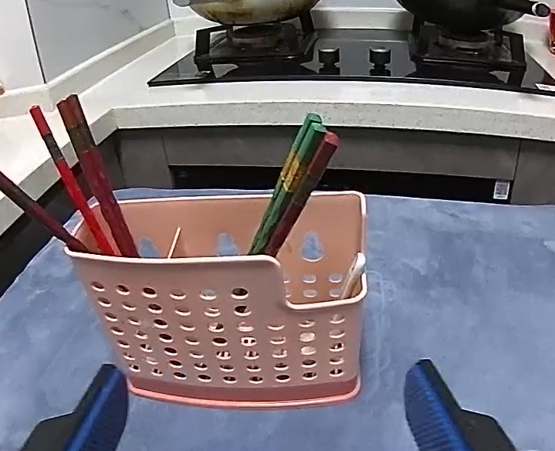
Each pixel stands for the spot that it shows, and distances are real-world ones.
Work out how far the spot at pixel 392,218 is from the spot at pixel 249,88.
384 millimetres
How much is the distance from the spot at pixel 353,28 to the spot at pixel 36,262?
953 millimetres
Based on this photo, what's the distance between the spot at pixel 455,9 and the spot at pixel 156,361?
785 millimetres
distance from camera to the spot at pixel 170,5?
1238 millimetres
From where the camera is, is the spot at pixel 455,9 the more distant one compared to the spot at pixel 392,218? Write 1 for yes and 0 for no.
1
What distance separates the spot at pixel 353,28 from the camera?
1135 millimetres
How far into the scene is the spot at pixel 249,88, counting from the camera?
784 millimetres
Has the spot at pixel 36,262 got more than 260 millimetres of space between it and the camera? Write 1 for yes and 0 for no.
1
